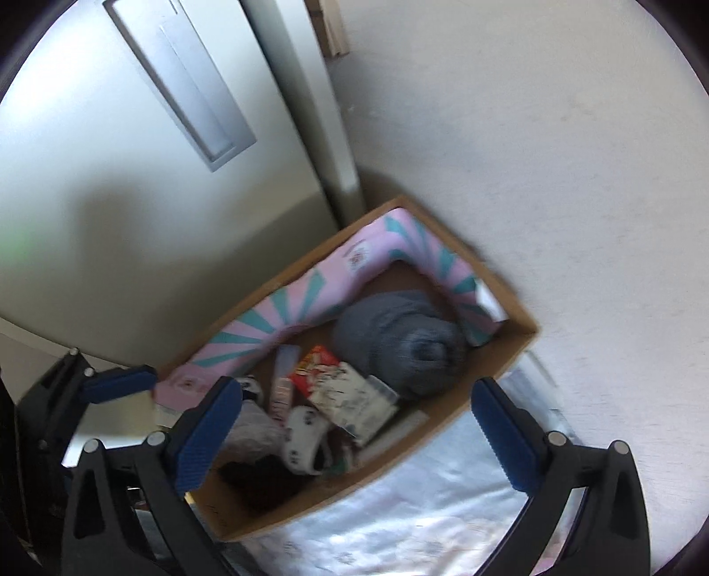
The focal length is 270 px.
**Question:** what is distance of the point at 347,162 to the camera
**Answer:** 23.7 centimeters

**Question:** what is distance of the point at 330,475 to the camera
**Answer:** 19.6 centimeters

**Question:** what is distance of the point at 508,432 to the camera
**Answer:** 7.0 centimeters

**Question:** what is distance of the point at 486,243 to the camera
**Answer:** 18.8 centimeters

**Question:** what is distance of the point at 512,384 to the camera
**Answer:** 23.7 centimeters

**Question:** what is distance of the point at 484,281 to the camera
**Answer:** 19.6 centimeters

